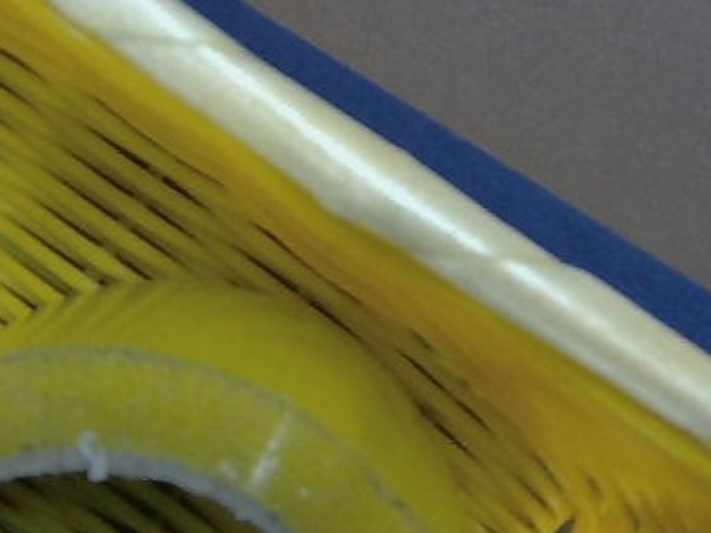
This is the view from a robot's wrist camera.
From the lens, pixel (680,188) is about 18 centimeters away.
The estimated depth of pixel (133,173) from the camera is 18 centimeters.
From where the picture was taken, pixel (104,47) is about 12 centimeters away.
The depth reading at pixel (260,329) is 16 centimeters.
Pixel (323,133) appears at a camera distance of 11 centimeters.
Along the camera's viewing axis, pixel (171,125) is 14 centimeters out.
